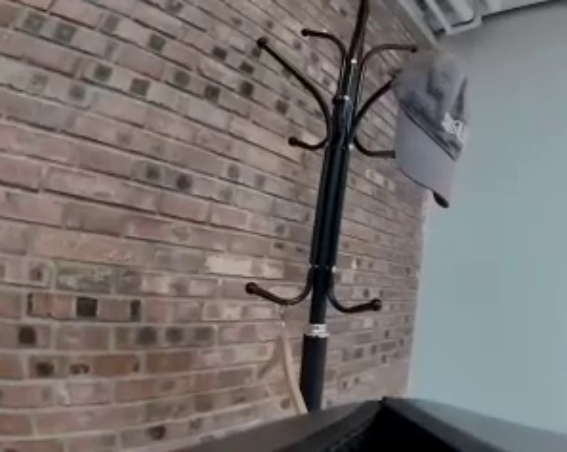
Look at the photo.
Operator: Depth estimate for the stand at (331, 218), please. [centimeters] A rough figure will do. Answer in a sentence.
Robot: That's 57 centimeters.
Operator: Which of these is closer to the viewer: the spot at pixel (283, 203) or the spot at pixel (520, 189)? Answer in a sentence.
Robot: The spot at pixel (283, 203) is in front.
Operator: How far away does the cap at (432, 124) sit from the point where this was shot? [centimeters] A rough figure will do. Tell me briefly.
Robot: Roughly 39 centimeters from the viewpoint.
Operator: What's the distance from my viewpoint to the spot at pixel (380, 8)? [centimeters] A rough figure will do. Tell me briefly.
Robot: 120 centimeters or so.
Operator: Tell me how far into the scene the spot at pixel (482, 136) sits, measured from the camera. [centimeters] A rough figure will do. Tell me briefly.
Robot: 123 centimeters.
Operator: is the spot at pixel (487, 130) closer than 90 centimeters to the camera
Robot: no
Operator: Can you tell how far the spot at pixel (422, 365) is from the camera? [centimeters] A rough figure will do. Tell me briefly.
Robot: Maybe 126 centimeters.
